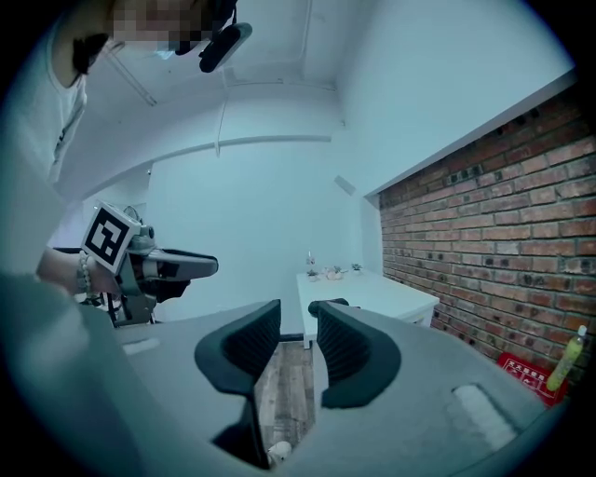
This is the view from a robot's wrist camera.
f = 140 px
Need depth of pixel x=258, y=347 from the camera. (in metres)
0.068
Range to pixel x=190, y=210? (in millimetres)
1206
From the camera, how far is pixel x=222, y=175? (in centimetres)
124.6
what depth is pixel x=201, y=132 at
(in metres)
1.195
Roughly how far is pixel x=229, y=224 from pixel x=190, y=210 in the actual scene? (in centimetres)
46.6
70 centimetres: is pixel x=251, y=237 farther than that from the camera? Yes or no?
yes
